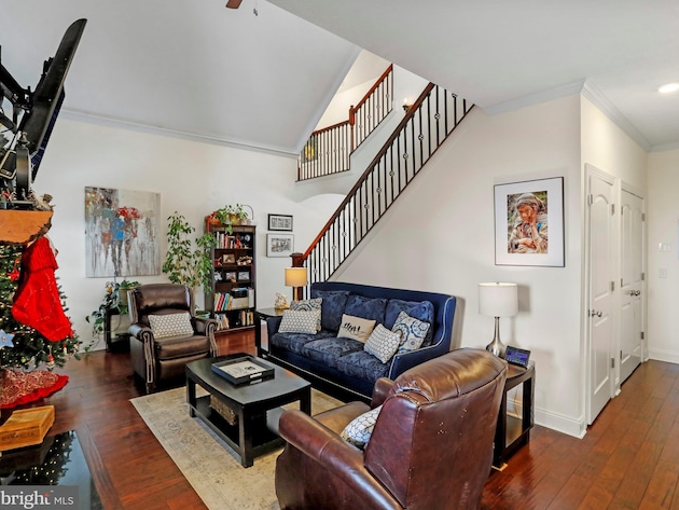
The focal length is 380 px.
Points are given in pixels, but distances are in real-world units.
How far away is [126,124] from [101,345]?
3.17 meters

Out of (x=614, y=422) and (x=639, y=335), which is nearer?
(x=614, y=422)

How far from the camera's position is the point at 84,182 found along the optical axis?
5.12 metres

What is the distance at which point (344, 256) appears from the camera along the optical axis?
5125mm

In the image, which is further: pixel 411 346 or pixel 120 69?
pixel 120 69

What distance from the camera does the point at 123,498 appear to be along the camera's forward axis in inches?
86.0

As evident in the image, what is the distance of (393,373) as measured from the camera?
9.64 ft

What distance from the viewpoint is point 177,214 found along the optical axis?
234 inches

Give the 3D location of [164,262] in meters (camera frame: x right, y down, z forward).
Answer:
(-2.70, 0.12, 5.80)

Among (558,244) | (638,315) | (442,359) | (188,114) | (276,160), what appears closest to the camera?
(442,359)

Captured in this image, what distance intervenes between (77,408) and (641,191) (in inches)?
249

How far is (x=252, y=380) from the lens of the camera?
9.43 ft

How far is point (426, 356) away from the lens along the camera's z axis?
10.4ft

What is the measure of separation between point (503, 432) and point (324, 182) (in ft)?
17.3

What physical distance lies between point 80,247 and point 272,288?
309 centimetres

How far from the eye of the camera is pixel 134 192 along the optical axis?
5.50m

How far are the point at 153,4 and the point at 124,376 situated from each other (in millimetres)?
4149

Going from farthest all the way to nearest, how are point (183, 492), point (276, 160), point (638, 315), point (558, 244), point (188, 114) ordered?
point (276, 160) → point (188, 114) → point (638, 315) → point (558, 244) → point (183, 492)

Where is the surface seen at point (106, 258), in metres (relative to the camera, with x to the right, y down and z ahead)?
(-3.29, 0.05, 5.29)

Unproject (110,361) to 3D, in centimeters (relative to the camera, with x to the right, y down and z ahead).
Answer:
(-289, 135, 474)

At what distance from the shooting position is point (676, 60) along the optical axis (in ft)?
8.16

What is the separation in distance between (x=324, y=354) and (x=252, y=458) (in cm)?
124
